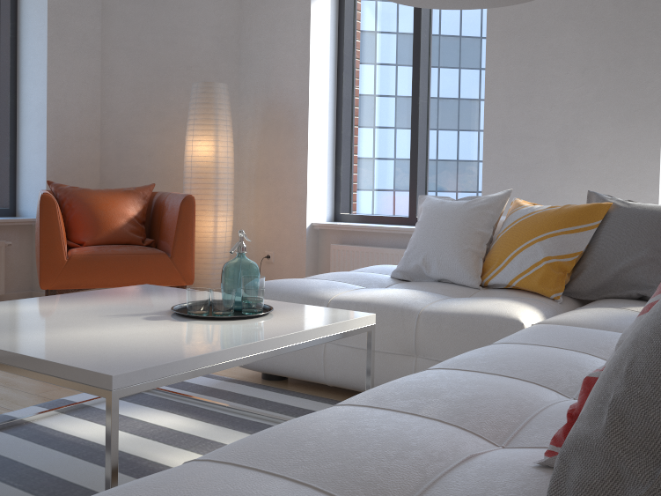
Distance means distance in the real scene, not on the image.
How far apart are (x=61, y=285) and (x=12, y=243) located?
1.15 metres

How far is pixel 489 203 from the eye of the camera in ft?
11.6

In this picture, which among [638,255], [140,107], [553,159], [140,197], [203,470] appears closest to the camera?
[203,470]

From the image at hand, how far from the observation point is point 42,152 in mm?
5252

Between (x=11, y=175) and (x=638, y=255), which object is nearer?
(x=638, y=255)

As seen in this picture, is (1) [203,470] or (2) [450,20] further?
(2) [450,20]

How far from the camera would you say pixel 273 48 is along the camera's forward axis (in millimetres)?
5537

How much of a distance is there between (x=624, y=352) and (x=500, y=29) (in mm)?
4076

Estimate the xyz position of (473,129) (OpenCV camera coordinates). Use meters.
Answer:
(0.96, -0.80, 5.21)

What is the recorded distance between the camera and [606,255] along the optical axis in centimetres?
316

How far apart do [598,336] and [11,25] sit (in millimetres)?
4605

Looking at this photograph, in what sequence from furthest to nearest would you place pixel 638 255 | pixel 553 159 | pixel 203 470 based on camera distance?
1. pixel 553 159
2. pixel 638 255
3. pixel 203 470

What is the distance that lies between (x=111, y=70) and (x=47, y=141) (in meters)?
0.74

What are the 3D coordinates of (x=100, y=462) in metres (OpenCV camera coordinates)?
(-0.69, 0.65, 2.37)

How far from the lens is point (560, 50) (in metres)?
4.39

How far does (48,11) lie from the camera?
5.16 metres

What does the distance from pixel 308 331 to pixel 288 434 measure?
35.7 inches

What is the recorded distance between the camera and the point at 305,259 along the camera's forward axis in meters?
5.47

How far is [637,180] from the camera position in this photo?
4.20 metres

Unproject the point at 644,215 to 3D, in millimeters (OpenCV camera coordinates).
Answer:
(1265, -132, 3162)

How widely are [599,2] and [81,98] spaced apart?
345 centimetres

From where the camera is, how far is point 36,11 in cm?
522

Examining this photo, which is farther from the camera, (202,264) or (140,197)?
(202,264)
